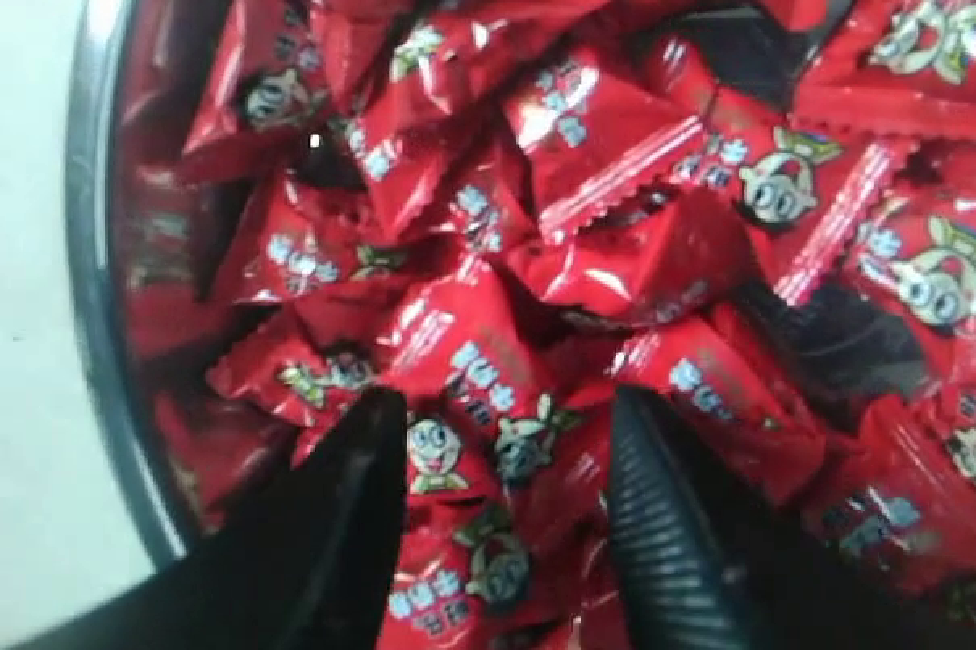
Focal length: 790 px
- Is the straight-line distance from the robot's fingertips to the red candy at pixel (x=891, y=502) more than 10 centimetres? Return a boolean.
- False
- what's the camera-frame offset from the red candy at pixel (x=891, y=502) to the cartoon-face candy at pixel (x=779, y=192) (left/right, up/down, forward/back)? Report lengths in cm.
- Left: 1.9 centimetres, then up: 4.8 centimetres, then back: 0.5 centimetres
